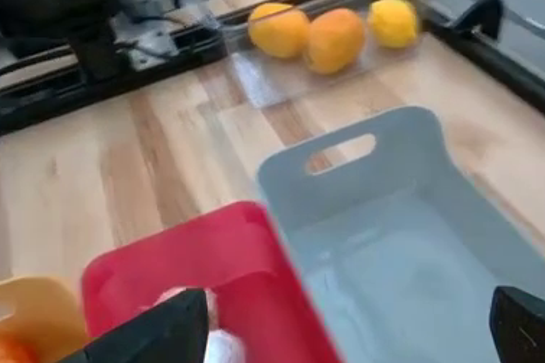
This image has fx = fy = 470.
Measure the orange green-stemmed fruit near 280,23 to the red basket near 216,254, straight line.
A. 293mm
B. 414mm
A
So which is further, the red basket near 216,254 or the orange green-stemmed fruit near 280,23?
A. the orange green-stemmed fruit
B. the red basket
A
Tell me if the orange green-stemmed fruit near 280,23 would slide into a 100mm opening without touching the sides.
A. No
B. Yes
B
